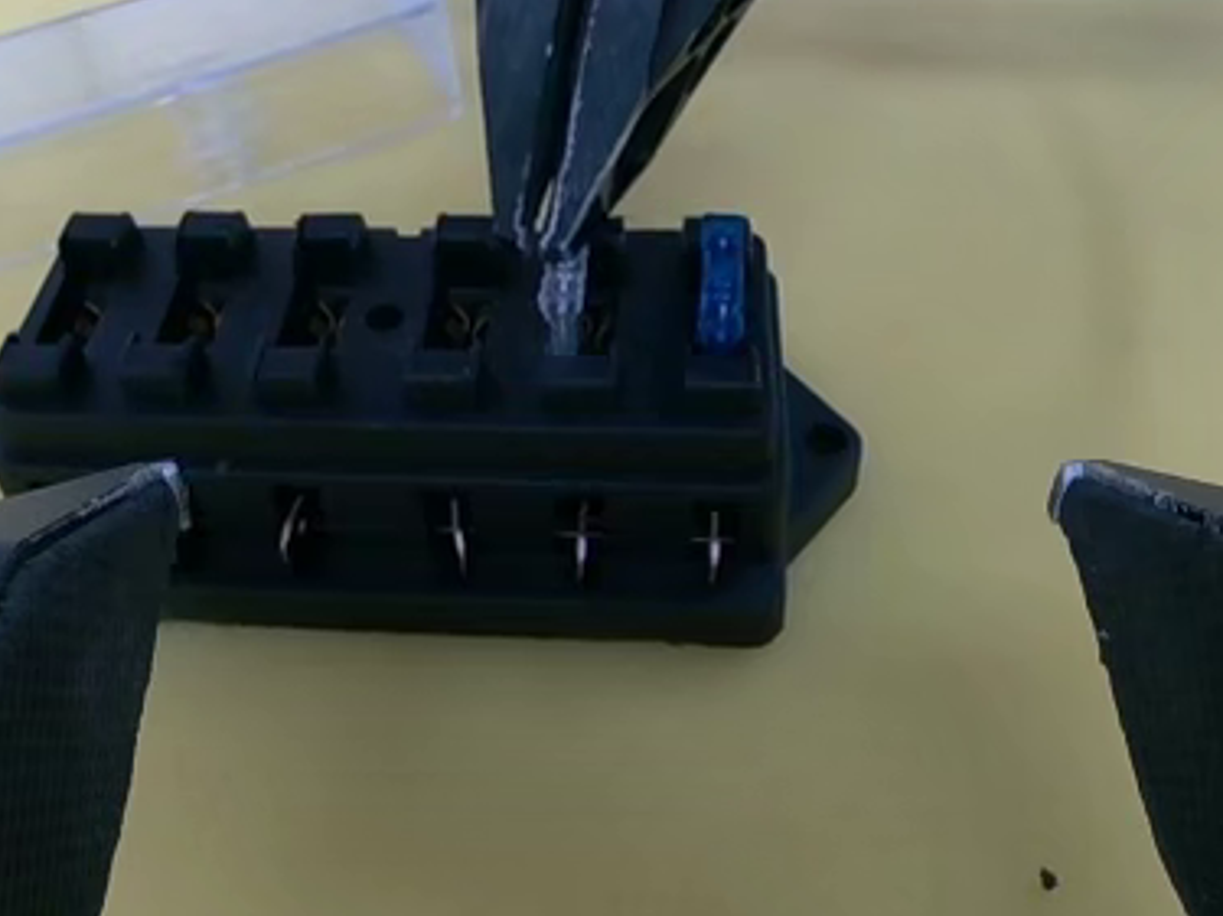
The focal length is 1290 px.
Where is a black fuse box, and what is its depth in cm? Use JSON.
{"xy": [392, 454], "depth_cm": 14.1}
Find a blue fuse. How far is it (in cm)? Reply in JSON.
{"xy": [728, 236], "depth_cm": 14.6}
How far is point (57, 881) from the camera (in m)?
0.077
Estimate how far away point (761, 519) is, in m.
0.139
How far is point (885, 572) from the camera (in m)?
0.151
